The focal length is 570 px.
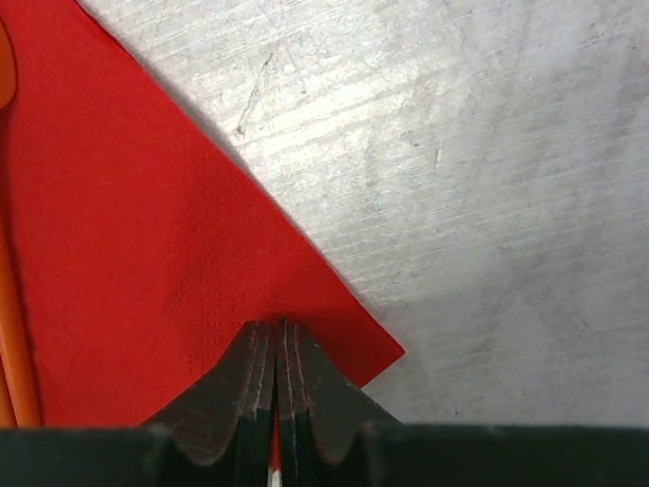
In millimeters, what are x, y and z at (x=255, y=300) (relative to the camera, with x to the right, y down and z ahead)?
(-19, 15, 150)

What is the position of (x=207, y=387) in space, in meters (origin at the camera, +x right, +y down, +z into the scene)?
(-0.020, 0.024, 0.094)

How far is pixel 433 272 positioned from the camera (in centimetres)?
13.7

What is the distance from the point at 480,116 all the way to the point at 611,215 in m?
0.035

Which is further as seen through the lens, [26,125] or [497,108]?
[26,125]

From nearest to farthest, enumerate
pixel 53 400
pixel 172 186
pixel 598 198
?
pixel 598 198 < pixel 172 186 < pixel 53 400

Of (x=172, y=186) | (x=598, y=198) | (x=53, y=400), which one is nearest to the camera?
(x=598, y=198)

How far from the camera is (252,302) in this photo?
0.494 feet

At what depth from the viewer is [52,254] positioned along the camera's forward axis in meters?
0.166

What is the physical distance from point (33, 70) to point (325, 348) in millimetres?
114

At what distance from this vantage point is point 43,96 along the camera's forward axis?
0.157 meters

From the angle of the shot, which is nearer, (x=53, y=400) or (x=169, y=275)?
(x=169, y=275)

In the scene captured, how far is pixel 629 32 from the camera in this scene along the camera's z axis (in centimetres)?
11.8

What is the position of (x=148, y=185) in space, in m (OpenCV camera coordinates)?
(-0.049, -0.016, 0.153)

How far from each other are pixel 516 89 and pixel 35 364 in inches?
6.41

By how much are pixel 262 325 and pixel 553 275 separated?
6.8 cm

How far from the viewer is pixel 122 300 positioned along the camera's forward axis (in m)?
0.162

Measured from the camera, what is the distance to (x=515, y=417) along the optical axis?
0.139 m

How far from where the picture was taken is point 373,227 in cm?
13.9

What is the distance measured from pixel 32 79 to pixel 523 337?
0.149 m

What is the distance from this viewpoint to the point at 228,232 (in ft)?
0.489

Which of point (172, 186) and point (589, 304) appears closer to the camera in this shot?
point (589, 304)

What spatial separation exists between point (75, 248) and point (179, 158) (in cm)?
4.6
